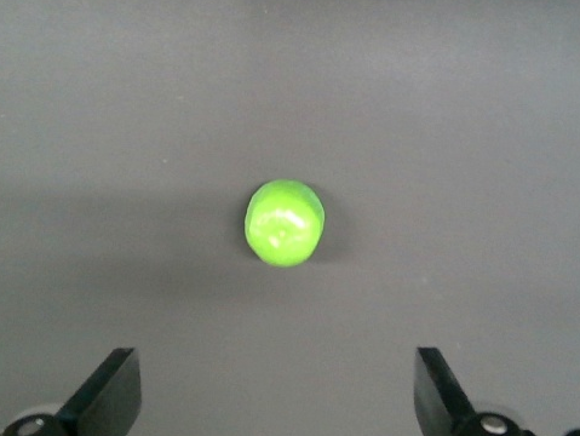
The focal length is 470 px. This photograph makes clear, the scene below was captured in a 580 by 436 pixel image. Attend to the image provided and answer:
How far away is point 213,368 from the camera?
1.685ft

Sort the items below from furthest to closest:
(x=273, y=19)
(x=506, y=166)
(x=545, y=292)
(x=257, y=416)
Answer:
(x=257, y=416), (x=545, y=292), (x=506, y=166), (x=273, y=19)

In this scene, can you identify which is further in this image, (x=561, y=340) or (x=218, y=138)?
(x=561, y=340)

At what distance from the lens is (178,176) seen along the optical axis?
460 mm

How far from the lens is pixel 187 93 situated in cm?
43.9

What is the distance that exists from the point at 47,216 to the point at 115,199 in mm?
73

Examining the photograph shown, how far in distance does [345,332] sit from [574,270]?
24.3 centimetres

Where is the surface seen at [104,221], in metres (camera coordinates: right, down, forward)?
(-0.186, 0.003, 0.474)

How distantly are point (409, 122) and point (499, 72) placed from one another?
94 mm

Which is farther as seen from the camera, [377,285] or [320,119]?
[377,285]

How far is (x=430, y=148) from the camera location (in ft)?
1.46

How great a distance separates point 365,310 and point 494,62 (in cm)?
27.4

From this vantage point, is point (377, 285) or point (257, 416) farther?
point (257, 416)

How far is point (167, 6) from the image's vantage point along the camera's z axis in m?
0.42

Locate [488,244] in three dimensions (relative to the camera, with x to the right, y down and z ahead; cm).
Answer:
(20.0, 2.6, 46.9)

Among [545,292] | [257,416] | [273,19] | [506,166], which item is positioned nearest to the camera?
[273,19]

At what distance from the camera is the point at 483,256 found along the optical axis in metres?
0.47

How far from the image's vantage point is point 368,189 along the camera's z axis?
1.504 ft

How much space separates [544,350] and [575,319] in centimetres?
4.7

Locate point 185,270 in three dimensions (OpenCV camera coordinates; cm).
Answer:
(-10.6, 5.4, 48.5)

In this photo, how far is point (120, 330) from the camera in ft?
1.66

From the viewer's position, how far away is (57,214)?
474 millimetres

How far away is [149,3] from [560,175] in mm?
422
